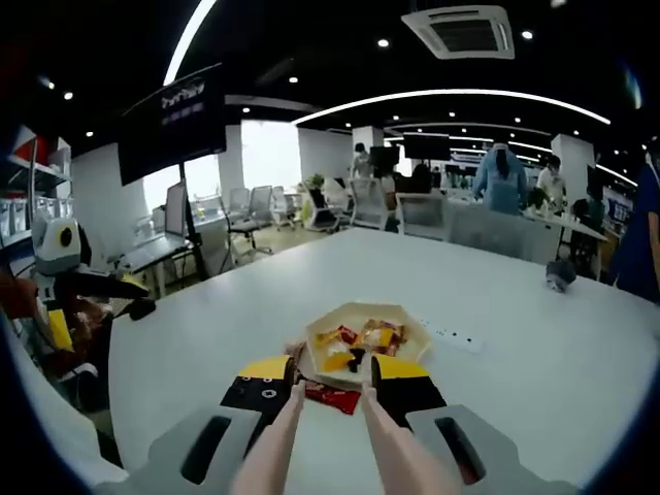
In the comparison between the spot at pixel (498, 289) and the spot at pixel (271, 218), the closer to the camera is the spot at pixel (498, 289).
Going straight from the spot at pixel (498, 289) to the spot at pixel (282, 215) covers four hundred thirty-three centimetres.
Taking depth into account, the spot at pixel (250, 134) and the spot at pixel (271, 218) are three hundred ten centimetres apart.
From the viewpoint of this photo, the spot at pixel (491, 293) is forty-seven centimetres away.
